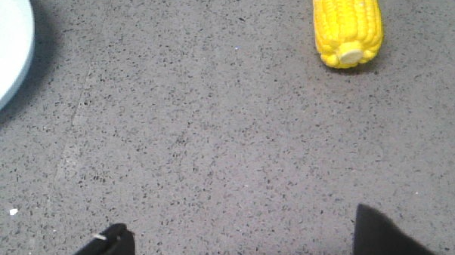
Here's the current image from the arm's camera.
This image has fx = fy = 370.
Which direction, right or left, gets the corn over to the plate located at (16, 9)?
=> Left.
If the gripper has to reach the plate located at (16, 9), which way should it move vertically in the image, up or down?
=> Up.
